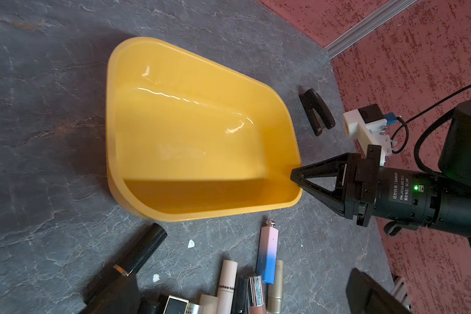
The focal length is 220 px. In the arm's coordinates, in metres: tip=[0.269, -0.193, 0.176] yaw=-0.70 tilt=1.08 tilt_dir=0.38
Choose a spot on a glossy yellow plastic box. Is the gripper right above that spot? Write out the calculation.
Glossy yellow plastic box: pixel (204, 156)
Spot straight below the gripper: (126, 273)
Error right in the picture ≈ 0.070 m
Error up in the picture ≈ 0.133 m
Picture right, in the arm's axes = (cos(yaw), sin(yaw)) = (cos(-0.70), sin(-0.70)) = (0.765, -0.644)
Picture up, in the arm's axes = (-sin(yaw), cos(yaw)) = (0.644, 0.765)
Move = error right · picture right + error up · picture up = 0.070 · (0.765, -0.644) + 0.133 · (0.644, 0.765) = (0.139, 0.057) m
Goal = tip + move = (0.269, -0.193) + (0.139, 0.057) = (0.408, -0.136) m
Length of the move = √(0.139² + 0.057²) = 0.150 m
Lined up (within 0.02 m)? 0.150 ≥ 0.02, so no
